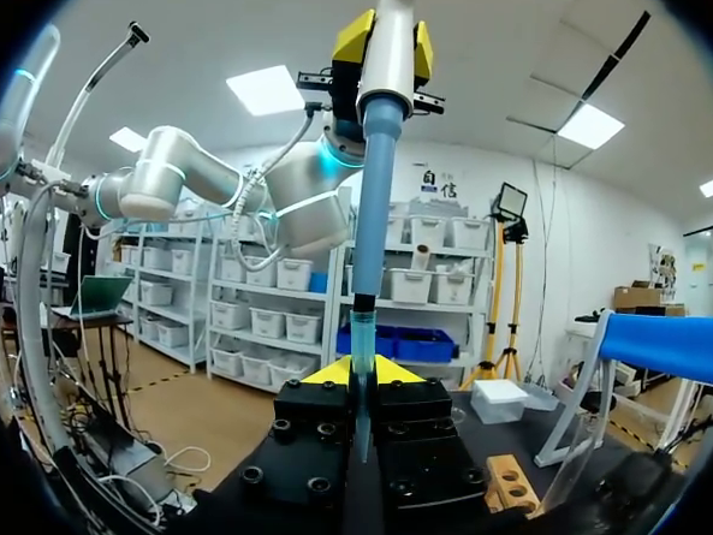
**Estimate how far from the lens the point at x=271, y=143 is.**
2721mm or so.

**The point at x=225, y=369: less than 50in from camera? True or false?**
False.

